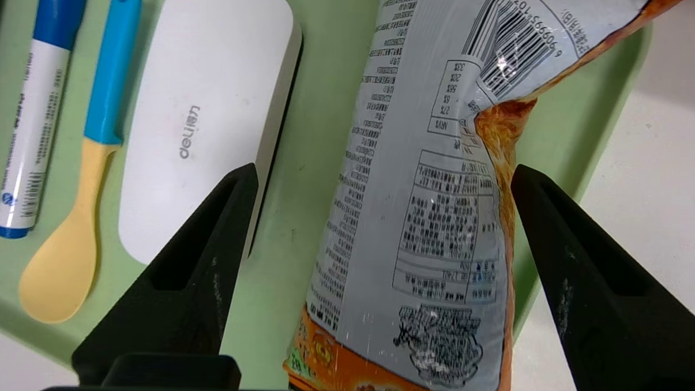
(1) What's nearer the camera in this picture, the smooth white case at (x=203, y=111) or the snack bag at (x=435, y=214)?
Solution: The snack bag.
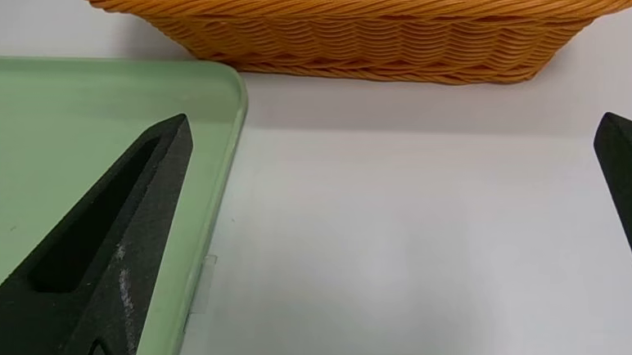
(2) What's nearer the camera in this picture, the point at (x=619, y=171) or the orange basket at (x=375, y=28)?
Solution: The point at (x=619, y=171).
